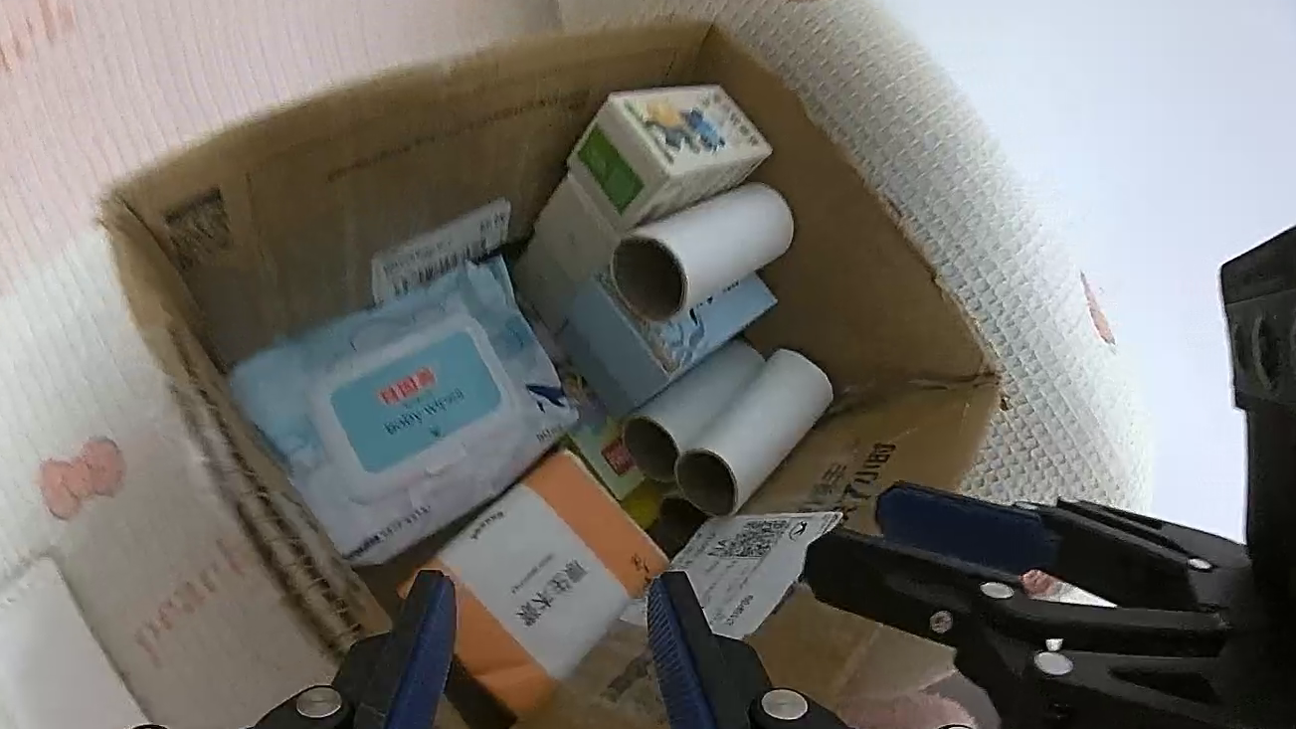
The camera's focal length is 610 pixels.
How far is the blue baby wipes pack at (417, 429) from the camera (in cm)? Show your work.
Actual size ~ 11.0 cm
Edge pixels: (360, 312), (460, 517)
Apparent size = sqrt((460 - 360)**2 + (517 - 312)**2) = 228 px
Depth = focal length * actual size / apparent size = 610 * 11.0 / 228 = 29.4 cm
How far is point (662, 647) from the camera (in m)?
0.11
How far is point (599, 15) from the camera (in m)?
0.32
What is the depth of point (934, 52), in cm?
25.3
